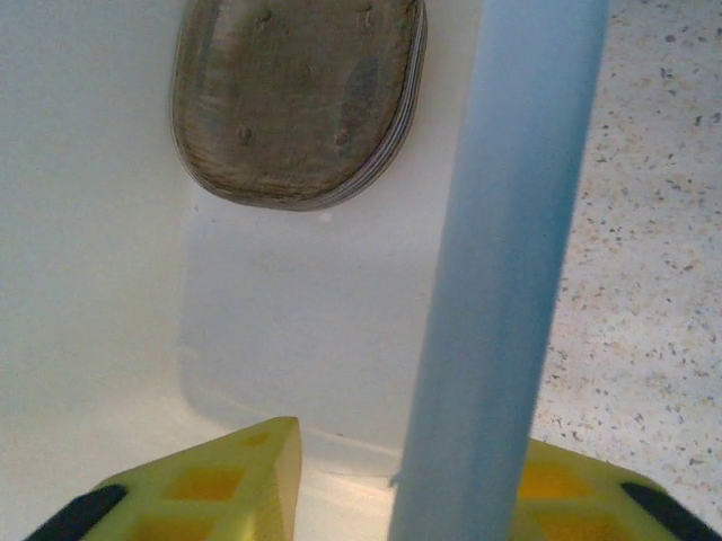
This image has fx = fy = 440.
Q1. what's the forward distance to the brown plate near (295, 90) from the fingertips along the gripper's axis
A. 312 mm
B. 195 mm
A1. B

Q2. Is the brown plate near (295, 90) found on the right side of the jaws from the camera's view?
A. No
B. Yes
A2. A

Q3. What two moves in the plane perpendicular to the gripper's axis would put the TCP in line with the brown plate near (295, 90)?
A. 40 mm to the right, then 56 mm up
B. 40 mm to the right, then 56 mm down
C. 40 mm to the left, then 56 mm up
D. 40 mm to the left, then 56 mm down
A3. C

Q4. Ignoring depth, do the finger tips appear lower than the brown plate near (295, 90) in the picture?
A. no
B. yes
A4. B

